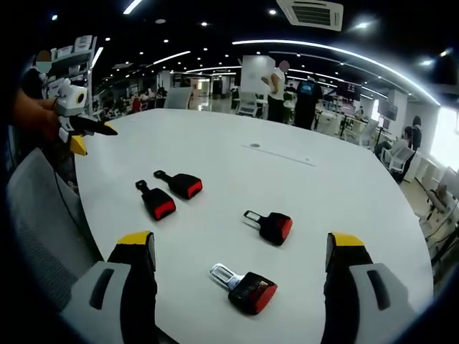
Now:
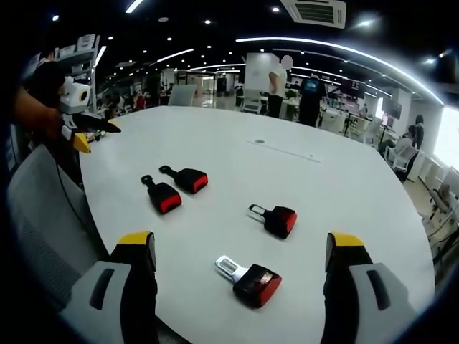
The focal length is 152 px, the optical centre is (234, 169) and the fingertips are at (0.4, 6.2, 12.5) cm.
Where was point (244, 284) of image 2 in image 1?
[239, 292]
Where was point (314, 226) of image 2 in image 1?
[310, 232]
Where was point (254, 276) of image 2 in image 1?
[249, 284]
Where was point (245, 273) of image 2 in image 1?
[240, 281]
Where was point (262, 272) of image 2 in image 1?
[258, 280]
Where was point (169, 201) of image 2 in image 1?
[163, 207]
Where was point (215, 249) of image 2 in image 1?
[210, 256]
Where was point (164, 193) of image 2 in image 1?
[158, 199]
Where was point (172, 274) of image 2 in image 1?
[169, 280]
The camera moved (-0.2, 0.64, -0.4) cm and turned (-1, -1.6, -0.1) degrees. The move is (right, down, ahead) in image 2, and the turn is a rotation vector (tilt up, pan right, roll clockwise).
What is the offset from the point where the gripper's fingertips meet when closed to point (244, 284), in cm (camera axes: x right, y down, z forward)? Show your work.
In image 1: (239, 292)
Lens distortion: too large to triangulate
Depth by eye ≈ 14.5 cm
Right of the camera ≈ 1.2 cm
Down from the camera ≈ 14.0 cm
Offset = (right, down, depth) − fingertips = (1.2, 14.0, 14.5) − (0.4, 6.2, 12.5) = (0.8, 7.8, 2.0) cm
Between the fingers? no
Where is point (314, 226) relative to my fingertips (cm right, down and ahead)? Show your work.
In image 1: (310, 232)
Lens distortion: too large to triangulate
Depth by eye ≈ 25.9 cm
Right of the camera ≈ 16.1 cm
Down from the camera ≈ 11.6 cm
Offset = (right, down, depth) − fingertips = (16.1, 11.6, 25.9) − (0.4, 6.2, 12.5) = (15.7, 5.4, 13.4) cm
Between the fingers? no
